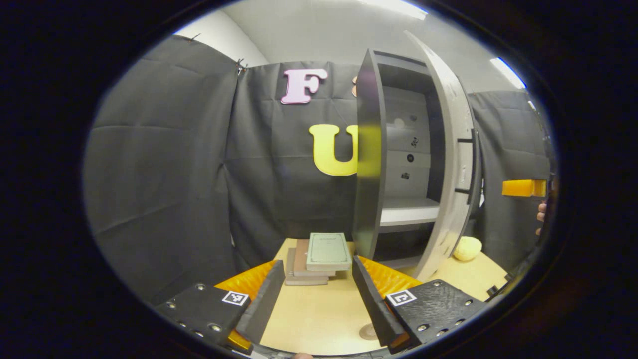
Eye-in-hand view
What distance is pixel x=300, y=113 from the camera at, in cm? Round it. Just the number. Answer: 84
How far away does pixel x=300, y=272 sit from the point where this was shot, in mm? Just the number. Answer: 527
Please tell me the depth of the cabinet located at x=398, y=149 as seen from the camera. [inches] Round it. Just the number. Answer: 26
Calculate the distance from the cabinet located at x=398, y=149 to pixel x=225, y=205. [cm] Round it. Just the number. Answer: 97
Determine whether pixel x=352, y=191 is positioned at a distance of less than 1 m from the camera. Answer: Yes.
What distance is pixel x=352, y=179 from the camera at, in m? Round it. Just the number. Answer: 0.85
